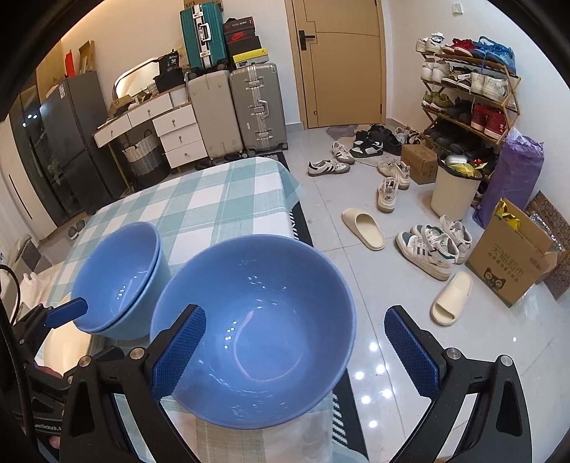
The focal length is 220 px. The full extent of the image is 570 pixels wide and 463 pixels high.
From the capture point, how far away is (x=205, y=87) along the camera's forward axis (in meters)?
1.226

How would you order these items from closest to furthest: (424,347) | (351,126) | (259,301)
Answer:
1. (424,347)
2. (259,301)
3. (351,126)

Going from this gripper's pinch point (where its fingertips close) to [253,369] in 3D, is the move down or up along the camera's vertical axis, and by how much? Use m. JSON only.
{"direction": "down", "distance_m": 0.092}

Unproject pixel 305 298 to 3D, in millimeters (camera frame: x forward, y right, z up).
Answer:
(222, 10, -54)

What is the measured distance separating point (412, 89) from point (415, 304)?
6.831 feet

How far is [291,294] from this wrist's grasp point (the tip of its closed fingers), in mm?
105

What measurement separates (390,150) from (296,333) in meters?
1.747

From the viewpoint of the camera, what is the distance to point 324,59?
1571 mm

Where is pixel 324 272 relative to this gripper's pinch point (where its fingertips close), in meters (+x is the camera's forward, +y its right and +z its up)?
(0.070, 0.025, 0.013)

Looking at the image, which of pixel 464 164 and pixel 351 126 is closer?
pixel 464 164

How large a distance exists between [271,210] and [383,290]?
23.34 inches

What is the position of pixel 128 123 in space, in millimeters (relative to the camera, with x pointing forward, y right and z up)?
(1212, -1414, 1041)

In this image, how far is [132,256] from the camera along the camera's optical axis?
0.283 m

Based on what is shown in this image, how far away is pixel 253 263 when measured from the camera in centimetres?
23.5

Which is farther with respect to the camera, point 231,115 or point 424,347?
point 231,115

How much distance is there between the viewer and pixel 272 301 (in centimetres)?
24.2

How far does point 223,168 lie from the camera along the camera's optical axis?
0.571 meters

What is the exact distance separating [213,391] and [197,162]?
1994 millimetres

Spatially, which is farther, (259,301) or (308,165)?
(308,165)

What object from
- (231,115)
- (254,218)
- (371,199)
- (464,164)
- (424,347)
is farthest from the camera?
(231,115)

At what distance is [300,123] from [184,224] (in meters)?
2.137

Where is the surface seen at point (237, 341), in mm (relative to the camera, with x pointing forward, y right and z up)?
(220, -65, -105)

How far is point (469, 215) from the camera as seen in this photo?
3.290ft

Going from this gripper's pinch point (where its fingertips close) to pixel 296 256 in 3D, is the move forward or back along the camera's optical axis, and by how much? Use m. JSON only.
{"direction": "forward", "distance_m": 0.090}

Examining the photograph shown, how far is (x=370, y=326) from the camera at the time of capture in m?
0.693

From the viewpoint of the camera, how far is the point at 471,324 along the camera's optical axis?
1.994 feet

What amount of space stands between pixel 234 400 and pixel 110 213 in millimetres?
725
